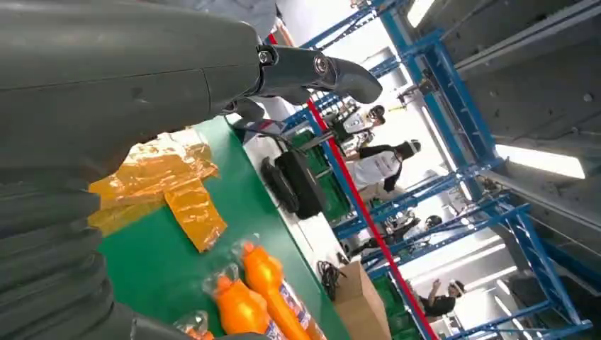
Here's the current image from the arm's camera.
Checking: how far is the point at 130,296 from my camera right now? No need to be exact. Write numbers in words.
Thirty-five centimetres
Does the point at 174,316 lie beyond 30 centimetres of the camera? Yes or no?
Yes
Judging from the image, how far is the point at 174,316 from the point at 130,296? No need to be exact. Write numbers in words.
Seven centimetres
